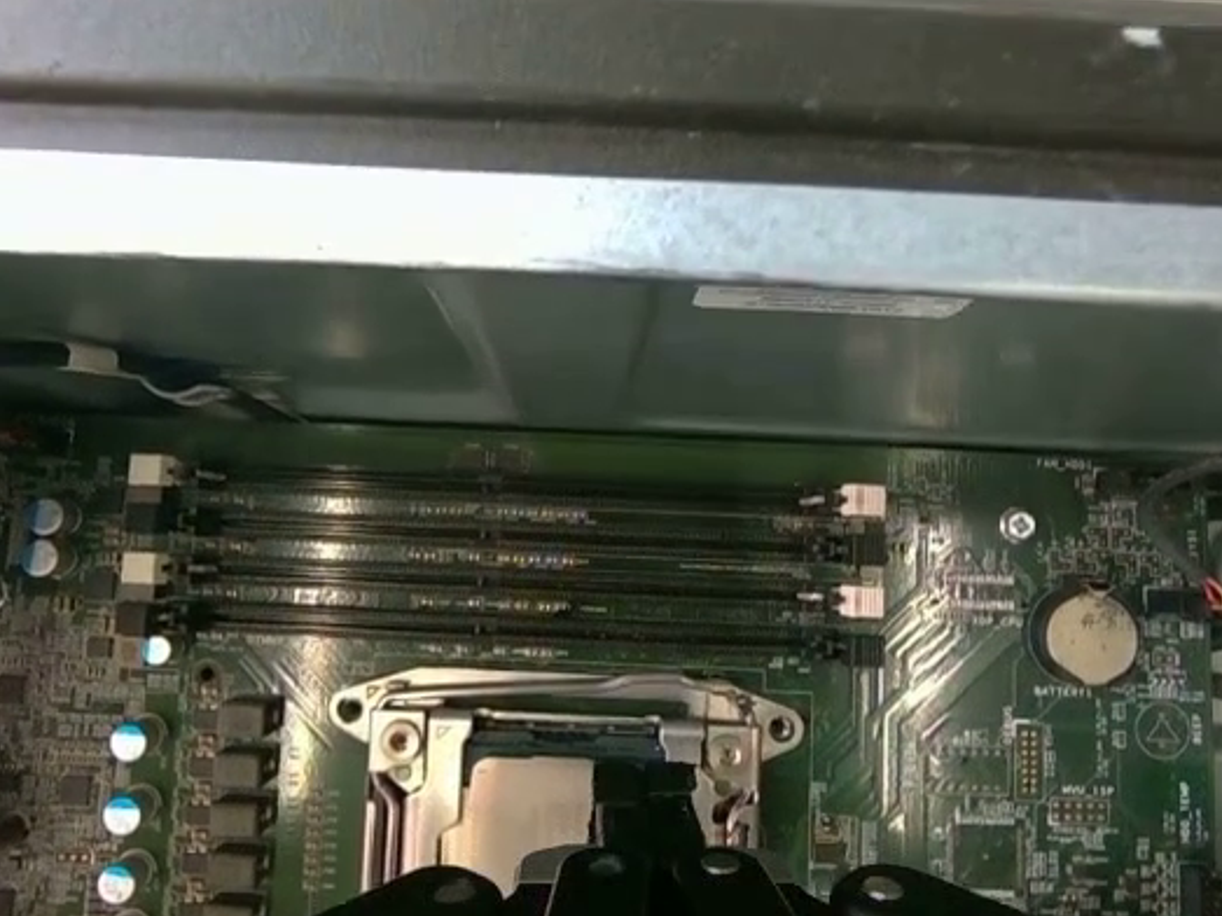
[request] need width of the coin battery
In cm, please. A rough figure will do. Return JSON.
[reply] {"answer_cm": 2}
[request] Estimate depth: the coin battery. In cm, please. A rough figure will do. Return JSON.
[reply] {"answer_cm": 20}
